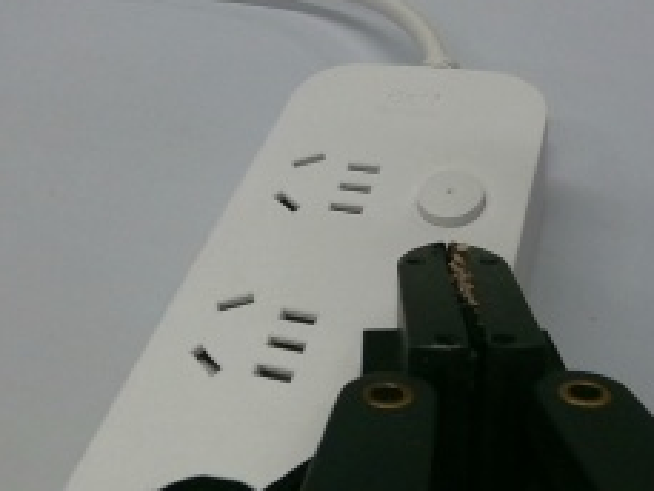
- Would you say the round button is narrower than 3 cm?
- Yep
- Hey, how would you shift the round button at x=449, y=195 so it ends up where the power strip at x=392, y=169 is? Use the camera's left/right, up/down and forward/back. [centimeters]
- 1.2 cm left; 0.7 cm up; 1.0 cm forward
